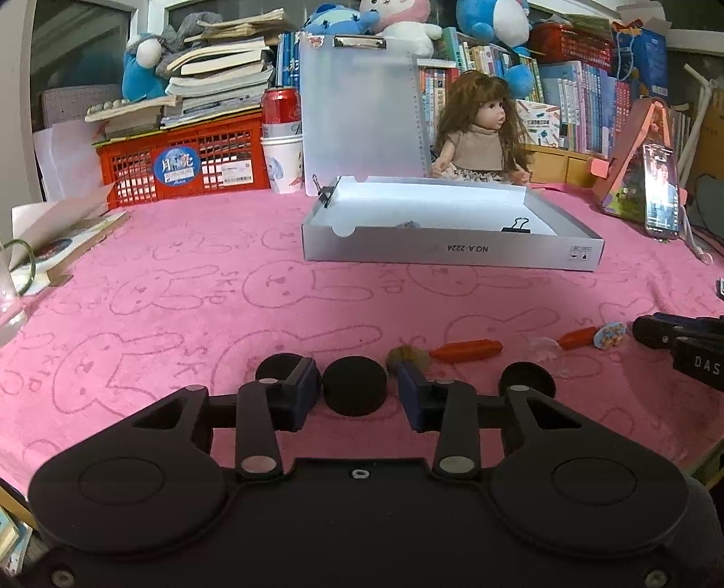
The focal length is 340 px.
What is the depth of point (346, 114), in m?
0.543
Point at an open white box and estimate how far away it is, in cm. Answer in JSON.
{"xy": [453, 253], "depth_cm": 29.2}
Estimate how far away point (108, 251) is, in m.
0.353
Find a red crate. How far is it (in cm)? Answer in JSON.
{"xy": [180, 158], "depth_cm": 55.3}
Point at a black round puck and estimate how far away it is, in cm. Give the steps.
Position in the image: (355, 391)
Edges: (323, 387), (387, 385)
Size in pixels = √((387 - 323)² + (387 - 385)²) = 64 px
Actual size ≈ 3.2 cm
Distance from the camera = focal length · actual size / size in pixels = 340 · 3.2 / 64 = 17.0 cm
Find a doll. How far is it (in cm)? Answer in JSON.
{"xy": [480, 131], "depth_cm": 52.6}
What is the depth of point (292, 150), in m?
0.518
